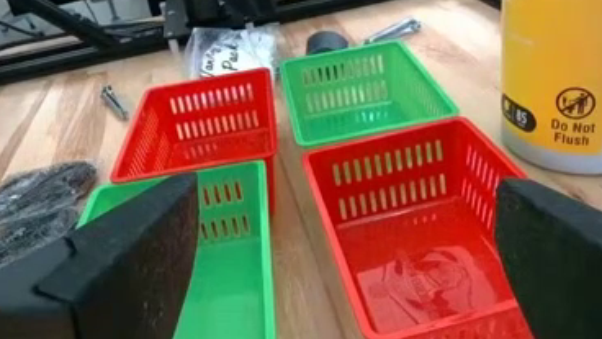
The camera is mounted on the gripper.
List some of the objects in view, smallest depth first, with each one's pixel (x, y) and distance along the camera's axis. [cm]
red plastic basket: [210, 122]; 48.9 cm
green plastic basket: [354, 92]; 49.8 cm
metal bolt: [406, 27]; 65.4 cm

